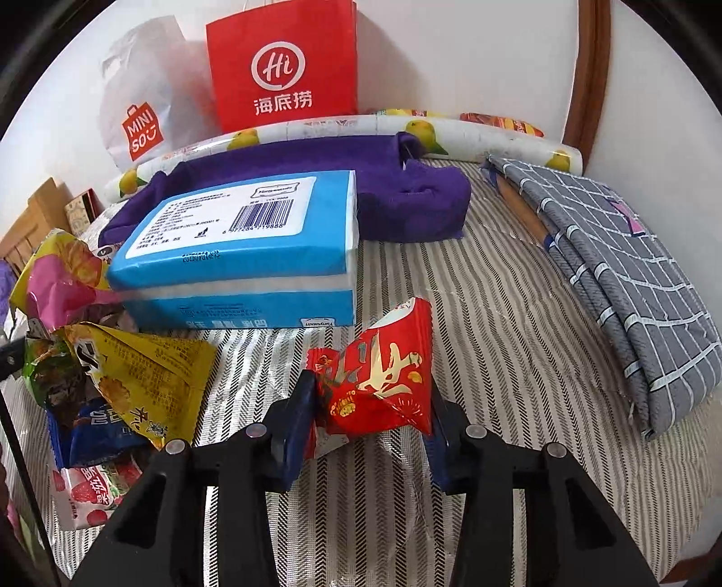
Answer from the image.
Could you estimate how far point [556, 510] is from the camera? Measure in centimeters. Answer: 4.0
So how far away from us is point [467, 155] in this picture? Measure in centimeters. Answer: 34.4
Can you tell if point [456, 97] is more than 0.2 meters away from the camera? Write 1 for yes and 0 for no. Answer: 1
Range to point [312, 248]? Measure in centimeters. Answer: 11.3
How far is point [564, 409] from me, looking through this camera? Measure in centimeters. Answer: 11.3
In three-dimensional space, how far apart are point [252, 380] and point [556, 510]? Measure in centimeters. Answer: 13.6
